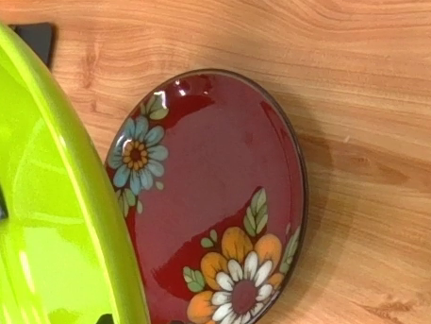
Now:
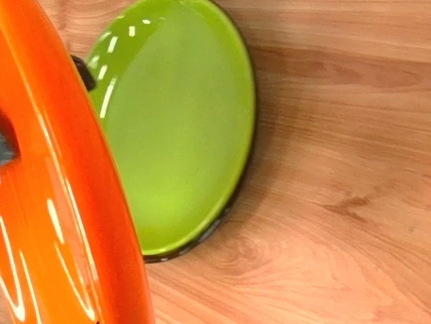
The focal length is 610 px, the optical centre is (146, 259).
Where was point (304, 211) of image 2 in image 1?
[342, 308]
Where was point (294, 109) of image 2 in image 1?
[335, 203]
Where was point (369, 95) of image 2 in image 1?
[415, 199]
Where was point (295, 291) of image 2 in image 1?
out of view
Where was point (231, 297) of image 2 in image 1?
out of view
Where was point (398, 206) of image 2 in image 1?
out of view
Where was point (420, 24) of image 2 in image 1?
out of view
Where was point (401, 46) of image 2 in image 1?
out of view
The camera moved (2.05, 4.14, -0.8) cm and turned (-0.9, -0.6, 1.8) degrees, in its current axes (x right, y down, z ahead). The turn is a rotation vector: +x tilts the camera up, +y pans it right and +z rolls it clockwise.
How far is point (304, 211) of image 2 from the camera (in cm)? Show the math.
Same point in image 1: (342, 308)
Lens distortion: small
Without the rotation = (342, 308) rotated by (0.9, 0.6, -1.8) degrees = (350, 292)
Parallax in y = 292 - 211 = 81 px
Pixels from centre = 292 - 259 = 33 px
Depth = (focal length · move down - pixels from centre · move ahead) / parallax = (610 · 4.14 - 33 · (-0.8)) / 81 = (2525.4 - (-26.4)) / 81 = 2551.8 / 81 = 31.5 cm
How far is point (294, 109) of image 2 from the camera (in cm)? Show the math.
Same point in image 1: (335, 203)
Lens distortion: small
Without the rotation = (335, 203) rotated by (0.9, 0.6, -1.8) degrees = (340, 187)
Parallax in y = 187 - 109 = 78 px
Pixels from centre = 187 - 259 = -72 px
Depth = (focal length · move down - pixels from centre · move ahead) / parallax = (610 · 4.14 - (-72) · (-0.8)) / 78 = (2525.4 - 57.6) / 78 = 2467.8 / 78 = 31.6 cm
